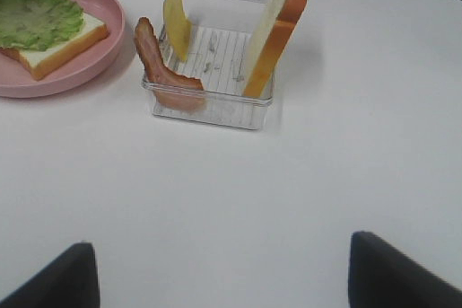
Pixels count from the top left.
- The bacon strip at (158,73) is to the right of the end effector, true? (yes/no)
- no
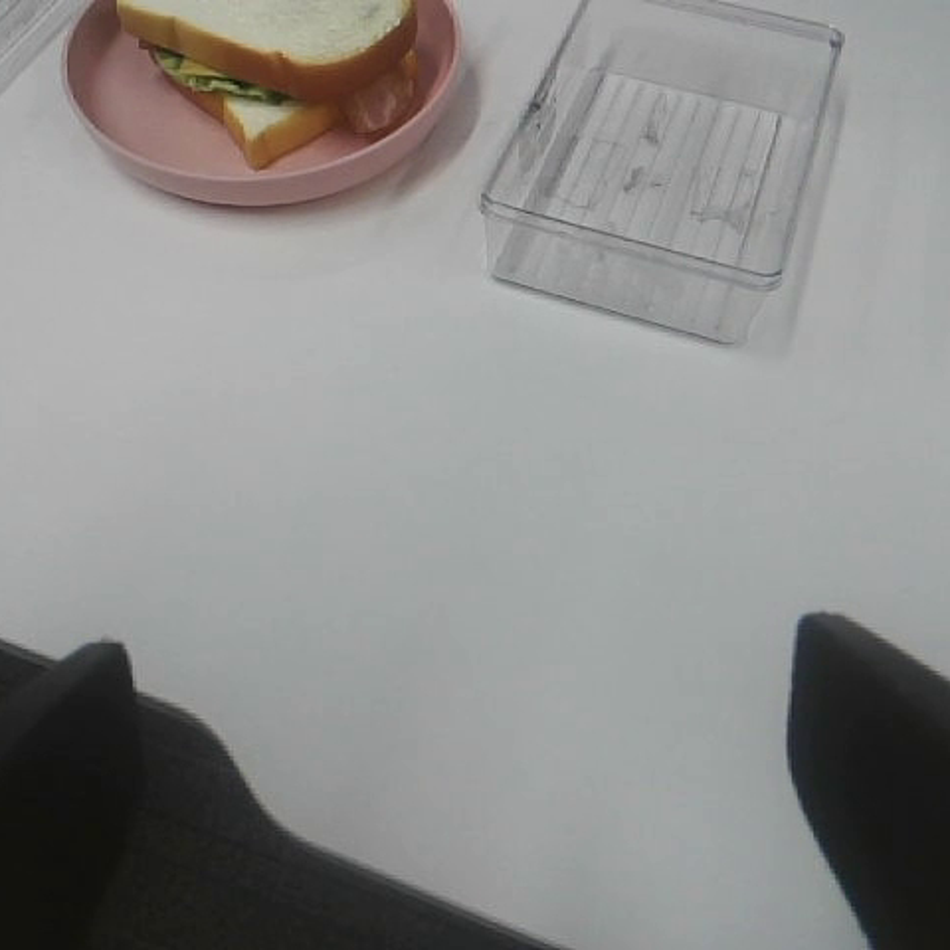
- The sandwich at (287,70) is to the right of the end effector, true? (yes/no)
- no
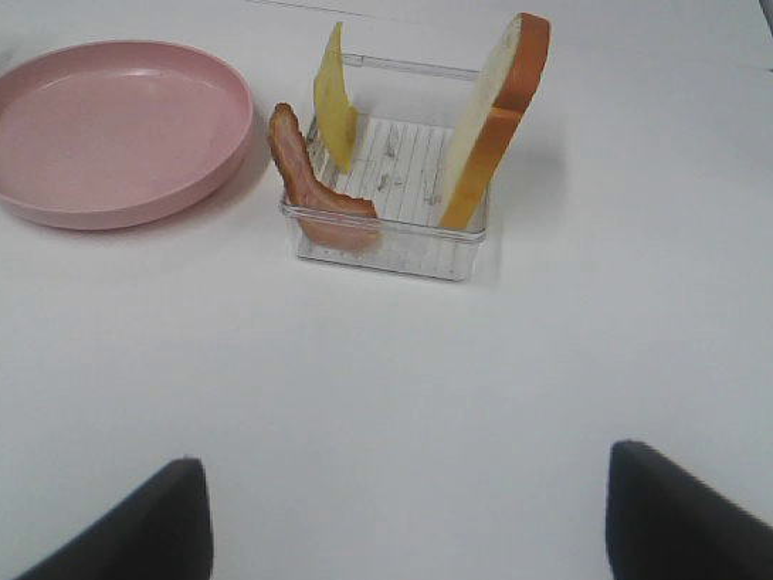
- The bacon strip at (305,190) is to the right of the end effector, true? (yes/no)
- no
